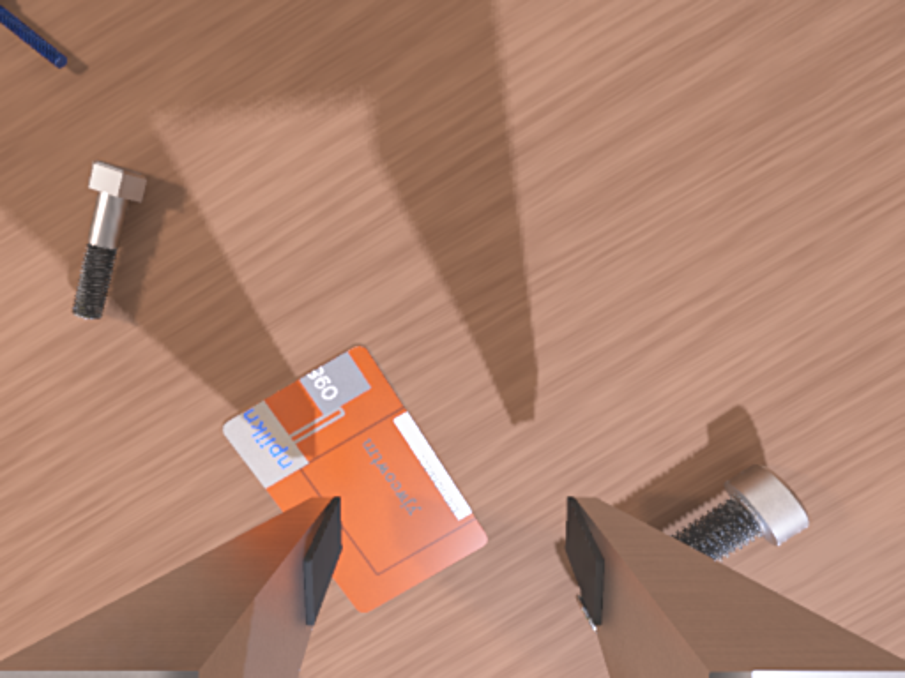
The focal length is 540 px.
Input: What offset, measured in the gripper's frame, separates the fingertips from the bolt at (105,233), in centimeters? Reply in plain English.
Output: 9.7 cm left, 8.6 cm up and 0.0 cm back in the gripper frame.
Input: Is the bolt at (32,37) leftwards compared to the claw?
Output: yes
Input: In the eye-in-hand camera, how far vertically is point (623,341) from the gripper's approach line, in centimeters? Answer in a sentence.
Output: It's 5.1 cm up.
Input: What's the forward offset of the card at (361,463) from the fingertips along the tool axis, in centimeters? Tell me briefly.
Output: Estimated 2.0 cm.
Input: Tell me how the hand must move, in its own frame, to be at point (186,293). [centimeters] Answer in a sentence.
Output: 8.2 cm left, 6.9 cm up and 1.2 cm forward to get there.
